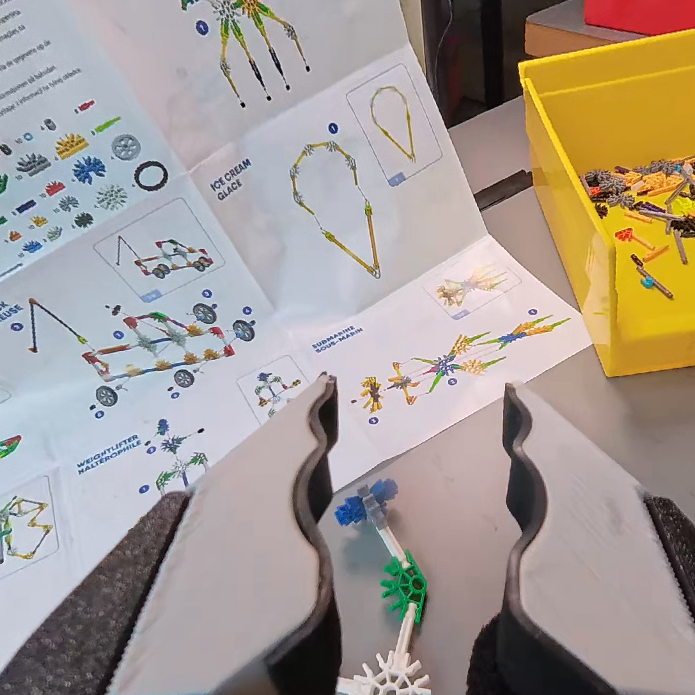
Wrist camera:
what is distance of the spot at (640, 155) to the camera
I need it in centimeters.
Its depth is about 48.4 centimeters.
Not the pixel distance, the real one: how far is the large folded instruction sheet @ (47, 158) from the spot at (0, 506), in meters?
Somewhere around 0.222 meters.
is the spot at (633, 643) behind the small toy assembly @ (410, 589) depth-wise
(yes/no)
no
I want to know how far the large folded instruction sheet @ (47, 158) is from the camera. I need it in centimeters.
It's 35.2 centimeters away.
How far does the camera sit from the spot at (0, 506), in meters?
0.374 meters, roughly.
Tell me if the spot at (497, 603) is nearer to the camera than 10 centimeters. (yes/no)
no
